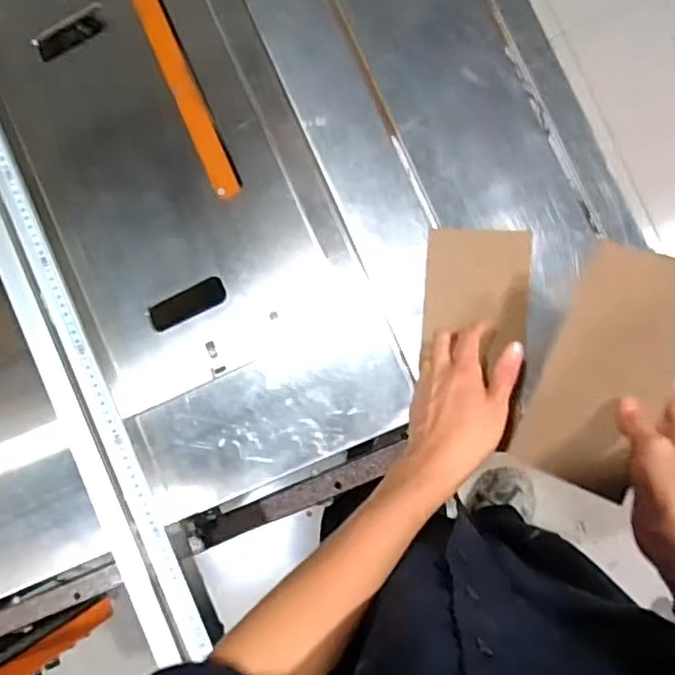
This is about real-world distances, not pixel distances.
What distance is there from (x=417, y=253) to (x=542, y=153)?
152 mm

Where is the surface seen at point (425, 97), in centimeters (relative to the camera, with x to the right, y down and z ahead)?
(8.7, -23.7, 65.6)

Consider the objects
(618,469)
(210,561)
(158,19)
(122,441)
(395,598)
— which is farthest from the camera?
(210,561)

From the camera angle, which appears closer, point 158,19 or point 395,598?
point 395,598

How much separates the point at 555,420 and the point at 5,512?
0.580 m

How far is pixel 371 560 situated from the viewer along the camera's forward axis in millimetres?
434

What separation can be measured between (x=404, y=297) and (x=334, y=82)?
8.96 inches

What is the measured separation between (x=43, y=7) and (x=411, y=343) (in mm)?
553

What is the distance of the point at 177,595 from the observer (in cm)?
61.3

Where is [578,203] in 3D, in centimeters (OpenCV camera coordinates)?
(23.2, -12.8, 63.8)

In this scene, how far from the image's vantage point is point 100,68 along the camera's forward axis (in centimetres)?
71.5

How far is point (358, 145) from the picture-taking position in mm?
663

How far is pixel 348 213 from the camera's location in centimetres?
65.6

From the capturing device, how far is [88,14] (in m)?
0.724

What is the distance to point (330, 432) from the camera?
648 mm

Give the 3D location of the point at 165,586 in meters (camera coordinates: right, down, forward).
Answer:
(-0.170, 0.246, 0.615)

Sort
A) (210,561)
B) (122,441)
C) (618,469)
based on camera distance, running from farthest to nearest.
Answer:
(210,561), (122,441), (618,469)

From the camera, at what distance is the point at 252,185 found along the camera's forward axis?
0.680 m

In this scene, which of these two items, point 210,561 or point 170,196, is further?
point 210,561

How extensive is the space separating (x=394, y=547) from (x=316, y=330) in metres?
0.264

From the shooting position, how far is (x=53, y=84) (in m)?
0.720

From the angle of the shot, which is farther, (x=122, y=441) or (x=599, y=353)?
(x=122, y=441)

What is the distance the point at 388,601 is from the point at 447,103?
18.67 inches
